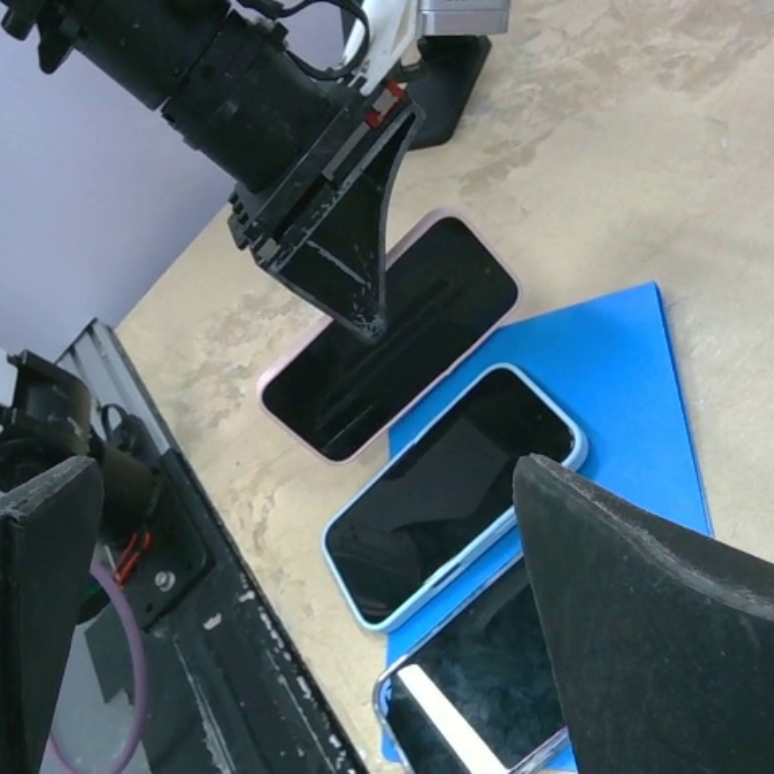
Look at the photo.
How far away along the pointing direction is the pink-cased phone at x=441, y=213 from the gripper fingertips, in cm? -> About 22.0 centimeters.
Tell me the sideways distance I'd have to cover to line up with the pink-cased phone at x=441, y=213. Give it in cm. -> Right: 6.7 centimeters.
